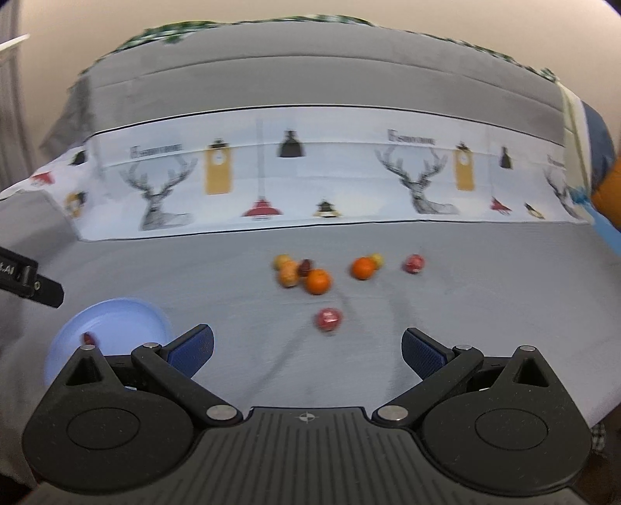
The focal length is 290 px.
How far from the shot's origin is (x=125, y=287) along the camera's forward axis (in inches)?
16.54

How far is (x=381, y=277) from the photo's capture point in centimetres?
45.4

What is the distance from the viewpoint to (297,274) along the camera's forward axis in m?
0.431

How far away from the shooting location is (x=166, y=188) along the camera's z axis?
61.1cm

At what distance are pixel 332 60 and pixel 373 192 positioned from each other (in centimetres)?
33.5

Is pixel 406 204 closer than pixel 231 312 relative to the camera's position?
No

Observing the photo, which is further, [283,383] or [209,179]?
[209,179]

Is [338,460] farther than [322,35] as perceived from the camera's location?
No

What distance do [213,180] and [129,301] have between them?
0.353 m

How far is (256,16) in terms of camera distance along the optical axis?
0.589m

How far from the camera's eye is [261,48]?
0.535 metres

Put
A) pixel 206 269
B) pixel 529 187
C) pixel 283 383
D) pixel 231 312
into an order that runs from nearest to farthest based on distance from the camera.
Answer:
pixel 283 383 < pixel 231 312 < pixel 206 269 < pixel 529 187

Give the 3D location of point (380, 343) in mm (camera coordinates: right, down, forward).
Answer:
(91, 104, 348)

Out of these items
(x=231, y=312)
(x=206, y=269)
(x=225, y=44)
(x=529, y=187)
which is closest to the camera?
(x=231, y=312)

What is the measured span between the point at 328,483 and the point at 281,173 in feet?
2.102

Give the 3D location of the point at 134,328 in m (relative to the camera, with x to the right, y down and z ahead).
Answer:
(-0.242, 0.095, 0.346)

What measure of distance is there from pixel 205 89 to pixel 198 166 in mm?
186

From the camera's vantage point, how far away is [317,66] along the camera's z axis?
56.3 cm

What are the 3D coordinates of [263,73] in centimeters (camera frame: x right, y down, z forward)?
(-10.3, -42.5, 55.8)

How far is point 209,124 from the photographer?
1.930 ft

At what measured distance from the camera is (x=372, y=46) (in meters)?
0.554

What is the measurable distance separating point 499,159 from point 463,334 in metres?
0.601

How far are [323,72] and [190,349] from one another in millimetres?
666
